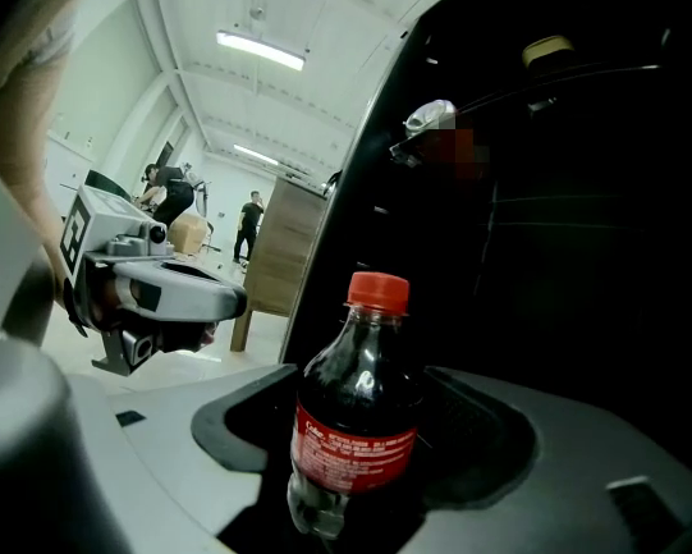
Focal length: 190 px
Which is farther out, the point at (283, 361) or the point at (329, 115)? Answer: The point at (329, 115).
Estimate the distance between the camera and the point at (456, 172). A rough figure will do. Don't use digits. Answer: Twenty-one centimetres.
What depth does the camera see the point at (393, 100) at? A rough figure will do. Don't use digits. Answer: Twenty-one centimetres.
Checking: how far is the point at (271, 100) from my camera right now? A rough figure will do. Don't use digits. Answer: Two hundred fifty-four centimetres.
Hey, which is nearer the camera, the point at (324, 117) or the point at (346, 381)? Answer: The point at (346, 381).
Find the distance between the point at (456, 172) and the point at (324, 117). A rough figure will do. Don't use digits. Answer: Three hundred eighty-seven centimetres.
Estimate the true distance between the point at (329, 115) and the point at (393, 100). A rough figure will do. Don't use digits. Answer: Three hundred eighty-two centimetres.
